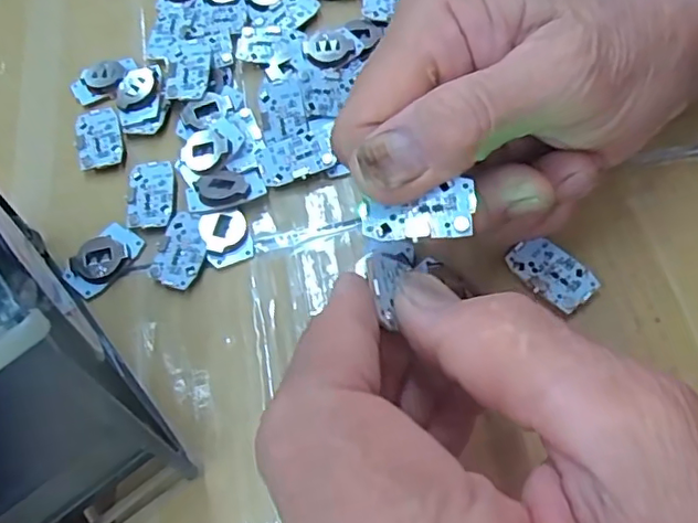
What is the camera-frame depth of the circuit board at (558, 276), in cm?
21.6
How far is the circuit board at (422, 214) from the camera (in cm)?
16.6
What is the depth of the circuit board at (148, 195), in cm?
24.2
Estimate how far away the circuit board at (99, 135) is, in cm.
25.8
